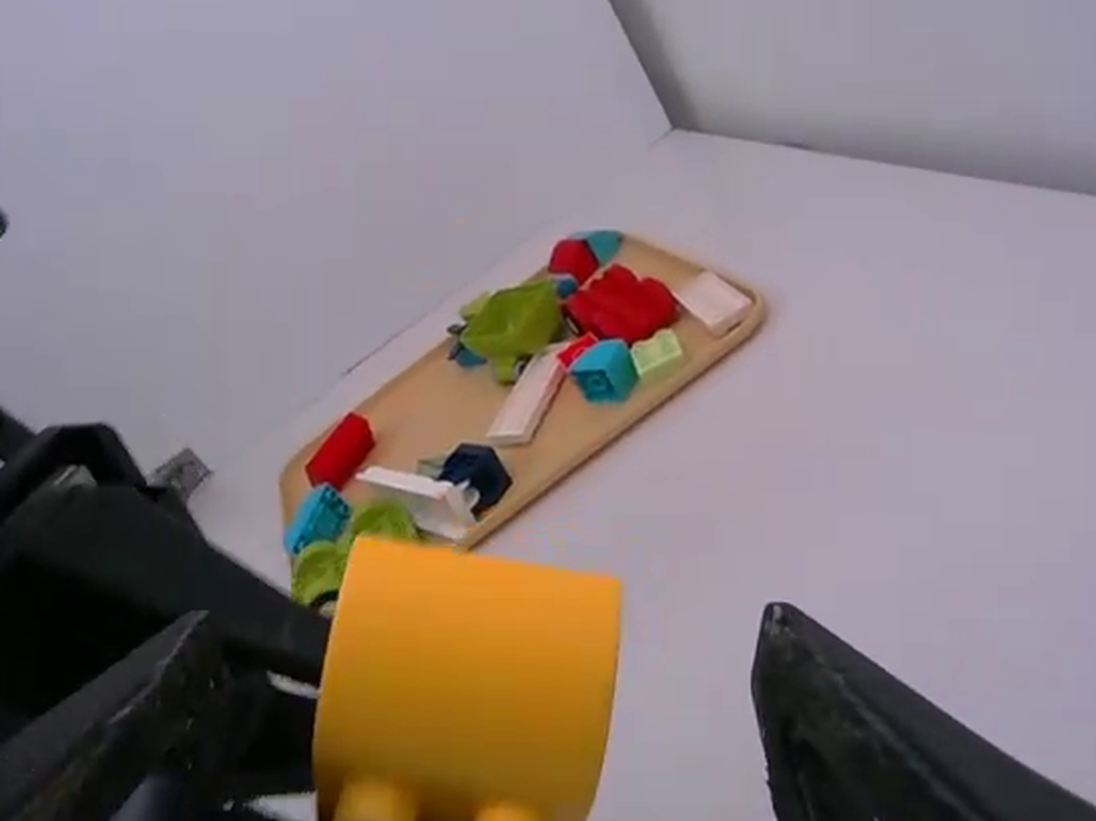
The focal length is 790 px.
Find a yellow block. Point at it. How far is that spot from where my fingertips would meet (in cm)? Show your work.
Where the fingertips would meet: pixel (492, 651), depth ≈ 9.5 cm
Yellow block: pixel (466, 667), depth ≈ 8.4 cm
Ahead = object depth − fingertip depth = 8.4 − 9.5 = -1.1 cm
Right of the fingertips ≈ -0.3 cm
Down from the fingertips ≈ -0.2 cm
Distance = √(ahead² + right² + down²) = √((-1.1)² + (-0.3)² + (-0.2)²) = 1.2 cm
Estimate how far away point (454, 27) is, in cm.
77.9
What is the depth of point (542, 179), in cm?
84.9
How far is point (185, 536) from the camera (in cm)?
12.4
